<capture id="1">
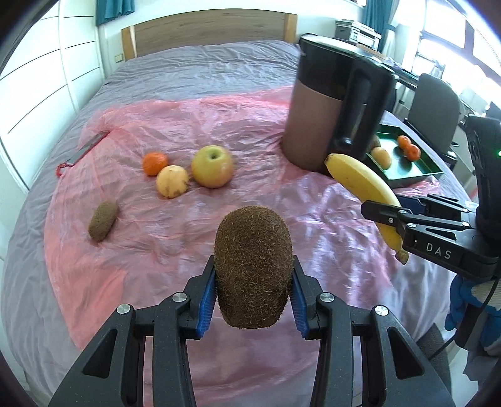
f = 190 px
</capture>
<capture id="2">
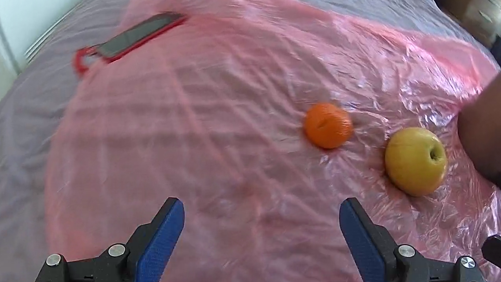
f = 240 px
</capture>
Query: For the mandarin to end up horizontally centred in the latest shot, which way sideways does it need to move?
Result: Left
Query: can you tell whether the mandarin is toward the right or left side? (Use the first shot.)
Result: Left
